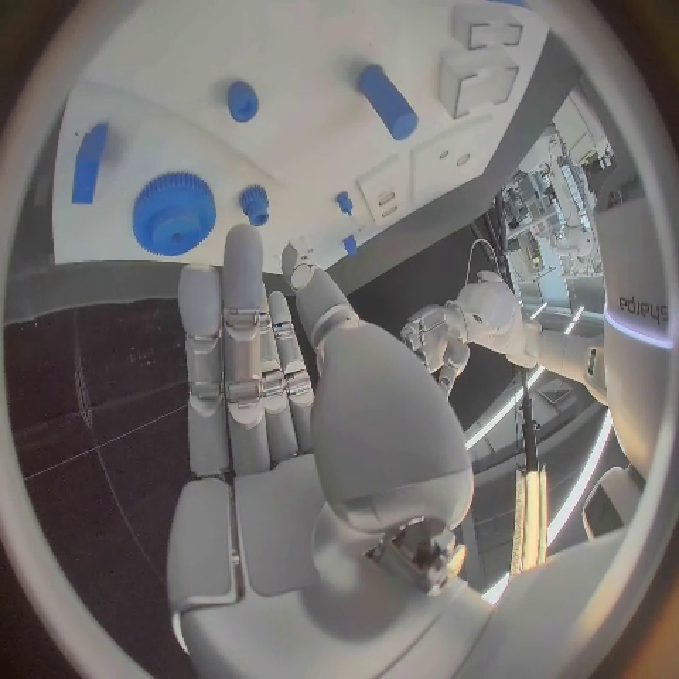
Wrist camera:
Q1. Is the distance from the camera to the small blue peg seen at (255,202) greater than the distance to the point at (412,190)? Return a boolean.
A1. false

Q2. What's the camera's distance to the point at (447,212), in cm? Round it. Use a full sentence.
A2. From where the picture was taken, the point at (447,212) is about 37 centimeters away.

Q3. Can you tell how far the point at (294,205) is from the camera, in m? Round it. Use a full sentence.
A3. The point at (294,205) has a depth from the camera of 0.17 meters.

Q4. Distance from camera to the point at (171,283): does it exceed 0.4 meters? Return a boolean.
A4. false

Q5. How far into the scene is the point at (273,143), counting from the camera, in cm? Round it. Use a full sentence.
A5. From the lens, the point at (273,143) is about 9 centimeters away.

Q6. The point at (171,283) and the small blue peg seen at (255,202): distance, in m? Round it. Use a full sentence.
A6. A string stretched from the point at (171,283) to the small blue peg seen at (255,202) would measure 0.13 meters.

